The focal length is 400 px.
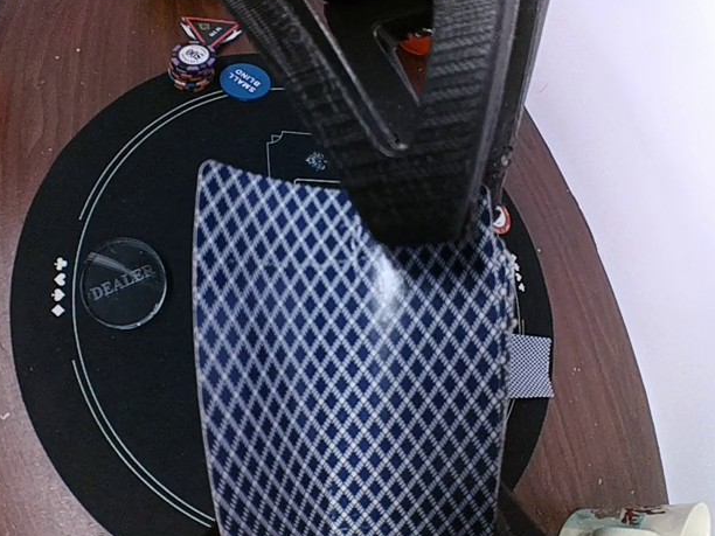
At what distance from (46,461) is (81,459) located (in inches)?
1.04

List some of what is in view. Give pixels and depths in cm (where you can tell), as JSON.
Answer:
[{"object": "clear dealer disc", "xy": [124, 284]}, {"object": "top card", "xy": [349, 375], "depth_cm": 6.6}, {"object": "blue small-blind disc", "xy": [244, 78], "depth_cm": 33.0}, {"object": "striped chip", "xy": [192, 65], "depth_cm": 28.5}]

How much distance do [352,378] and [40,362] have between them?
0.806 ft

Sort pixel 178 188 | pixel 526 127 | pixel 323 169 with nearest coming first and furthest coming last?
pixel 178 188 → pixel 323 169 → pixel 526 127

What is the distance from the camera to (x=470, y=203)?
60mm

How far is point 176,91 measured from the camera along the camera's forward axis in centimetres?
30.2

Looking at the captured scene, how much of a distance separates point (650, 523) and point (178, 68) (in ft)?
1.835

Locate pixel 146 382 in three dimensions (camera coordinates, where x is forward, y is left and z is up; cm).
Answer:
(22.3, 13.5, -7.3)

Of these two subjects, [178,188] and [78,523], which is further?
[178,188]

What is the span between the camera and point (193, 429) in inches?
8.83

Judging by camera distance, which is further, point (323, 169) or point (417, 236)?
point (323, 169)

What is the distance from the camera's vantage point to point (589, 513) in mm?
300

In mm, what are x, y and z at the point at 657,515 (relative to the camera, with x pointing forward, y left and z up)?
(228, -258, -216)

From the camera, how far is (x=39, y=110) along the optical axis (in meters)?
0.244

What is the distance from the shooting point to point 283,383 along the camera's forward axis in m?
0.063

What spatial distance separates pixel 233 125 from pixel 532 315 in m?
0.337

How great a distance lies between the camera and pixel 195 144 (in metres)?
0.293

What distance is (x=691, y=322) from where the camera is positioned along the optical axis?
377mm
